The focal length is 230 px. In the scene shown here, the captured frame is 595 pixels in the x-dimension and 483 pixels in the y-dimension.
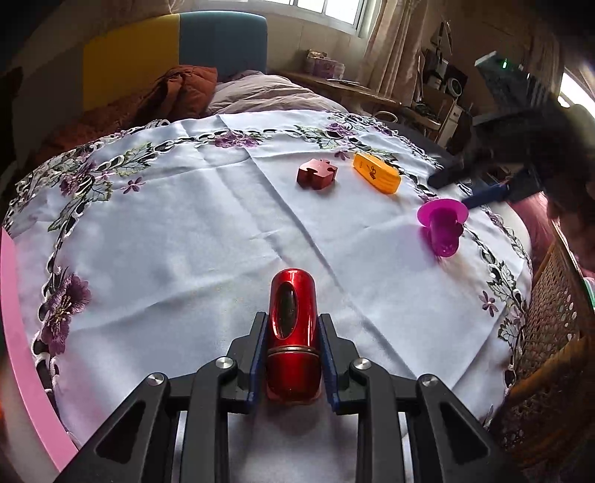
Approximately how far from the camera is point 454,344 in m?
0.13

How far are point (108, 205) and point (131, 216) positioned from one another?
3.9 centimetres

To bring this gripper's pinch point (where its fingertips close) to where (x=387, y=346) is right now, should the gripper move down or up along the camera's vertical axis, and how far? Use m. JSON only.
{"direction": "down", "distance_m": 0.018}

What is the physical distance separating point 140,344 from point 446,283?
234 millimetres

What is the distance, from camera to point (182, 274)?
5.34 inches

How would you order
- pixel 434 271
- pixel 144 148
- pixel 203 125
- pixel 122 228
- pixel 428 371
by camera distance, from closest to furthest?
1. pixel 428 371
2. pixel 122 228
3. pixel 434 271
4. pixel 144 148
5. pixel 203 125

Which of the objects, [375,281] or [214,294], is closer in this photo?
[214,294]

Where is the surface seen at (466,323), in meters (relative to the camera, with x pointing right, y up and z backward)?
(0.144, -0.053, -0.145)

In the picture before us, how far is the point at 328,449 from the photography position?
8.3 cm

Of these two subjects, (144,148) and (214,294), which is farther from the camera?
(144,148)

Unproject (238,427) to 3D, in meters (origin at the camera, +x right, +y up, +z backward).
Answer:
(-0.026, -0.080, -0.085)

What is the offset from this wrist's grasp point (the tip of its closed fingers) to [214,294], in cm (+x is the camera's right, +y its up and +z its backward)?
(-4.6, 1.4, -0.1)

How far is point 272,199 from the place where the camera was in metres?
0.20

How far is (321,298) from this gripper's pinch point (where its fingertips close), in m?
0.03

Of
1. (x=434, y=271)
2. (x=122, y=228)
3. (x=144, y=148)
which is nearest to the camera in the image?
(x=122, y=228)

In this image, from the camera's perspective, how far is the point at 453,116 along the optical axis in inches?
55.27

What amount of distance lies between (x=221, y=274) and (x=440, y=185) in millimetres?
175

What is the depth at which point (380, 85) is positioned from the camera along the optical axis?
1.15 m

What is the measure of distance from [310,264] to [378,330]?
6.5 centimetres

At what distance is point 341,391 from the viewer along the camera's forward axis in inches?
2.70

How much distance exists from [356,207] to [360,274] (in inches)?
3.34

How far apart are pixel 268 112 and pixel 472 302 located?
456 mm

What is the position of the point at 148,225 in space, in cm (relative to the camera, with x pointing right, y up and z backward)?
(-11.5, 2.7, -15.6)

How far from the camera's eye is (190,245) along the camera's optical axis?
152mm

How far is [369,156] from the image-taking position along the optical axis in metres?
0.27

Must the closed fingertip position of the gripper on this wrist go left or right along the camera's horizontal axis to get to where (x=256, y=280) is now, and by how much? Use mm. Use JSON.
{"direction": "left", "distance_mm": 23}

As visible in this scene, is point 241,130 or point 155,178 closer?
point 155,178
